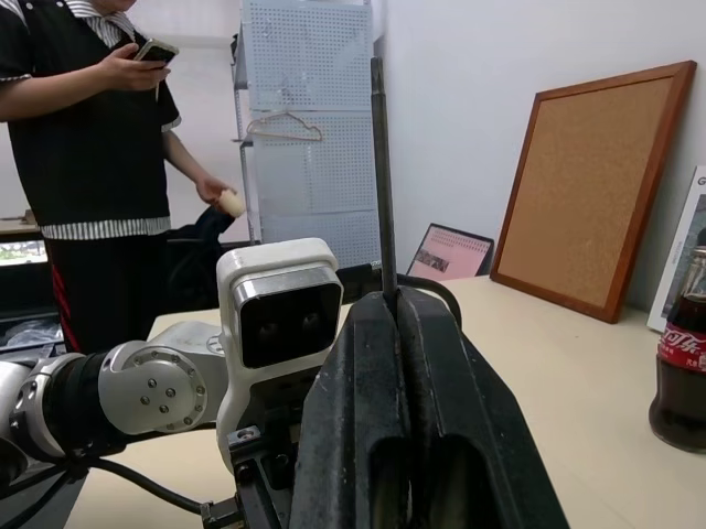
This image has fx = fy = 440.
<question>whats closer to the camera the spot at pixel 305,249 or the spot at pixel 209,330</question>
<answer>The spot at pixel 305,249.</answer>
<question>How far away does the spot at pixel 607,235 sit from the point where this was shot? [centimetres]</question>
<answer>65.8 centimeters.</answer>
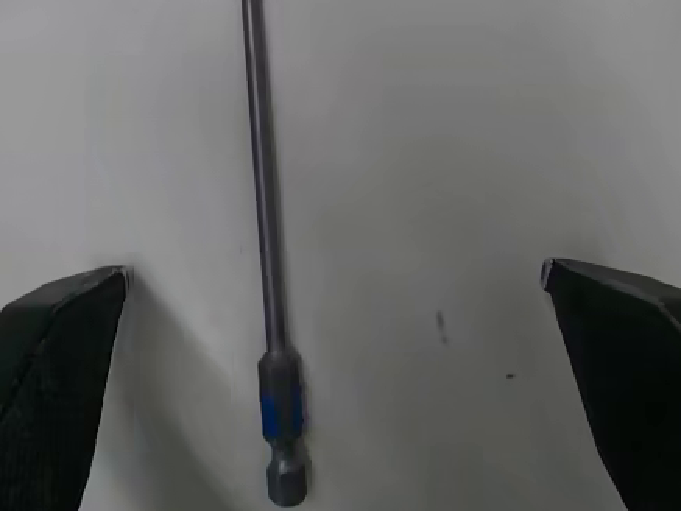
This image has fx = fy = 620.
<question>whats closer to the camera the spot at pixel 114,207 or the spot at pixel 25,426</question>
<answer>The spot at pixel 25,426.</answer>
<question>How far away does the spot at pixel 312,189 sit from the point where this was shot? [centimetres]</question>
<answer>10.6 centimeters.</answer>
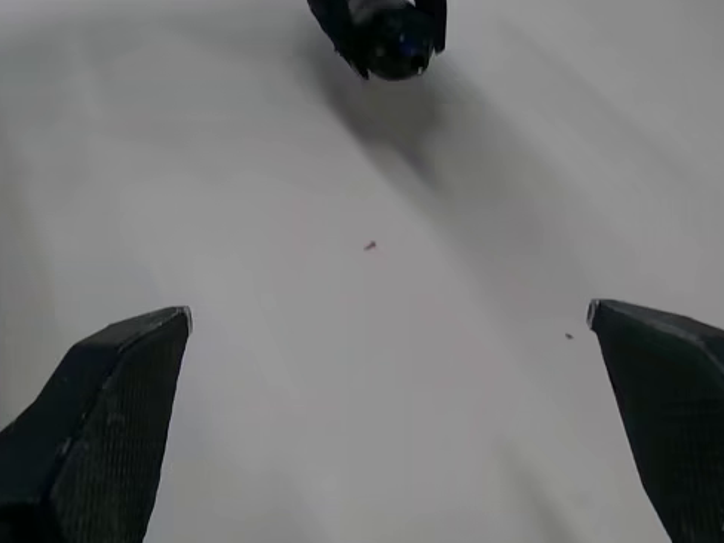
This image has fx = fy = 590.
<question>whats closer to the camera the spot at pixel 448,199 or the spot at pixel 73,79</question>
<answer>The spot at pixel 448,199.</answer>
<question>How far away does the spot at pixel 361,251 sit from the point where this was shot? [centimetres]</question>
<answer>26.4 centimeters.</answer>
